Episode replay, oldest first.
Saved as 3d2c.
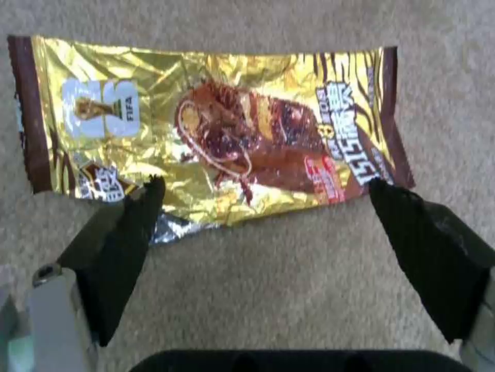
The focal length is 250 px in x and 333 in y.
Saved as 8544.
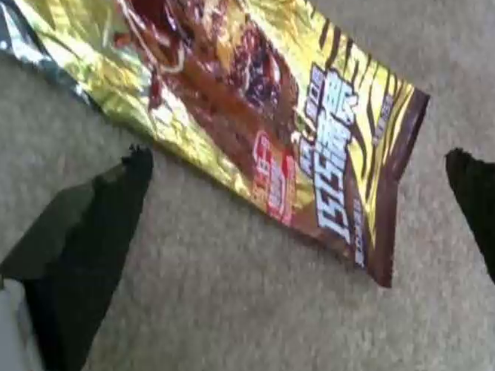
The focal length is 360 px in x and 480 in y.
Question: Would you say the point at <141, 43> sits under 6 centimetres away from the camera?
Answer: No.

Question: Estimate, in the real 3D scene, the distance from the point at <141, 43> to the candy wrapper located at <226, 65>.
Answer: 3.2 centimetres.

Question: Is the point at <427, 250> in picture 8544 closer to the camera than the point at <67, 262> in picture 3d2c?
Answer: No.

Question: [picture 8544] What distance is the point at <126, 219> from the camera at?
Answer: 10.7 centimetres.

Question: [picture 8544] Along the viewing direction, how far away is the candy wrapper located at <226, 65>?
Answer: 14.1 centimetres.

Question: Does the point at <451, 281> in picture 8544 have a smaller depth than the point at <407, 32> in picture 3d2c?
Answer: Yes.

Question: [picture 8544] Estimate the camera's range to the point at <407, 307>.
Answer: 16.8 centimetres.

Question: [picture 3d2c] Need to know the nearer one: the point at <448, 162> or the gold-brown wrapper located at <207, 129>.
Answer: The gold-brown wrapper located at <207, 129>.

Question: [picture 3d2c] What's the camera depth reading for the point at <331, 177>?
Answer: 15.7 centimetres.

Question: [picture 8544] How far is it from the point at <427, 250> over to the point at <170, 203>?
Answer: 13.5 centimetres.

